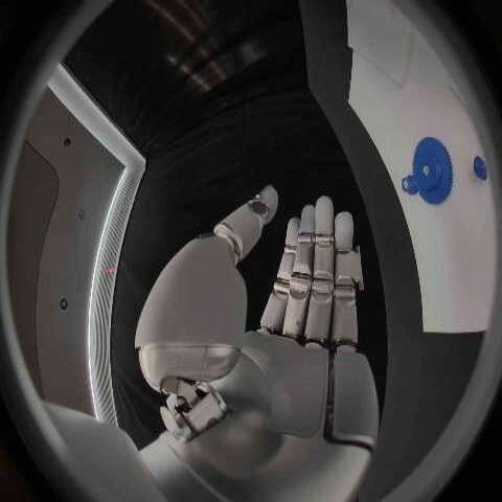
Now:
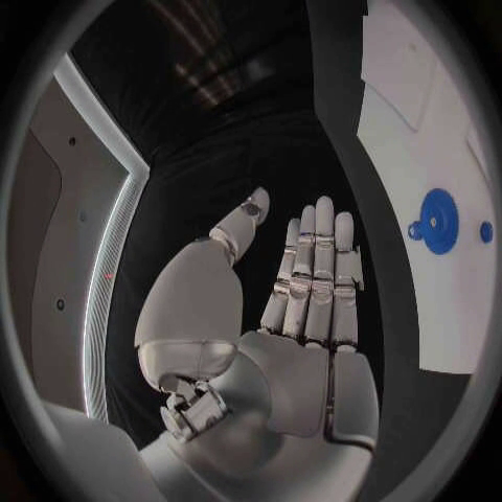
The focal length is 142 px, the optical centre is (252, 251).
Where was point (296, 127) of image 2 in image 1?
[291, 105]
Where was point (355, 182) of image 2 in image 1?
[349, 150]
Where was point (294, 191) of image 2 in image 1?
[290, 168]
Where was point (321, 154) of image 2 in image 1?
[317, 130]
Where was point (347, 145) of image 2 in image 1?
[340, 115]
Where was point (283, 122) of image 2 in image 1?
[278, 102]
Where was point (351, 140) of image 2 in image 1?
[343, 107]
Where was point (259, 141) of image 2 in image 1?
[254, 122]
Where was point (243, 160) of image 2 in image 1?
[238, 142]
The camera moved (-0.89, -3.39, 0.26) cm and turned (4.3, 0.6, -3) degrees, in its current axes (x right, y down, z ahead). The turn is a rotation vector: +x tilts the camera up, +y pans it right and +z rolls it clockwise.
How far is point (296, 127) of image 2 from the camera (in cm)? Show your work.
Same point in image 1: (291, 105)
Lens distortion: too large to triangulate
Depth ~ 79.7 cm
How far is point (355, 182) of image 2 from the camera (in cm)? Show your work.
Same point in image 1: (349, 150)
Lens distortion: too large to triangulate
Depth ~ 31.9 cm
